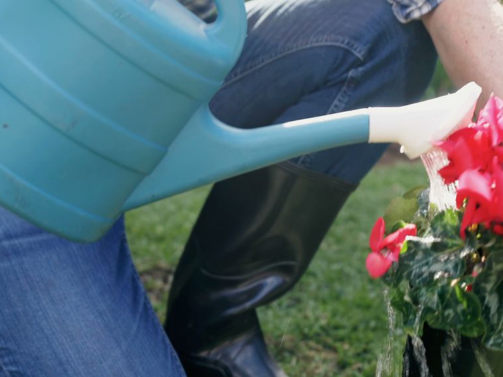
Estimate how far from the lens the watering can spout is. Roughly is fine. 120 cm
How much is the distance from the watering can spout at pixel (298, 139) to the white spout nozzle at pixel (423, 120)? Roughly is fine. 11 cm
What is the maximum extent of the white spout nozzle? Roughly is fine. 10 cm
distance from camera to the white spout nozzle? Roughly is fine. 118 cm
